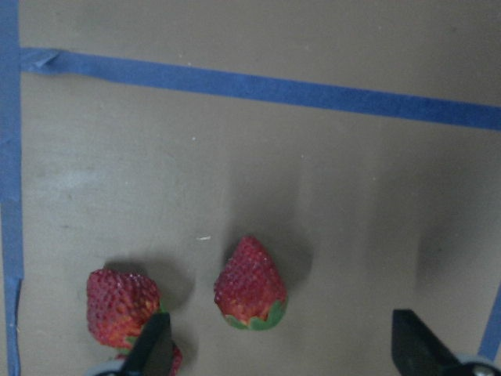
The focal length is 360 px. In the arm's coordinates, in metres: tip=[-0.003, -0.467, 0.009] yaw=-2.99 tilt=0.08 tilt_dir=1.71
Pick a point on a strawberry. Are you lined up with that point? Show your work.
Strawberry: at (249, 289)
Going straight down, the gripper lands at: (279, 320)
Error right in the image ≈ -0.013 m
Error up in the image ≈ 0.019 m
Image right, in the arm's axes = (cos(yaw), sin(yaw)) = (cos(-2.99), sin(-2.99)) = (-0.989, -0.151)
Image up, in the arm's axes = (-sin(yaw), cos(yaw)) = (0.151, -0.989)
Move = error right × image right + error up × image up = -0.013 × (-0.989, -0.151) + 0.019 × (0.151, -0.989) = (0.016, -0.017) m
New position = tip + move = (-0.003, -0.467) + (0.016, -0.017) = (0.013, -0.484) m
Length of the move = √(0.016² + (-0.017)²) = 0.023 m
Lined up (within 0.02 m)? 0.023 ≥ 0.02, so no
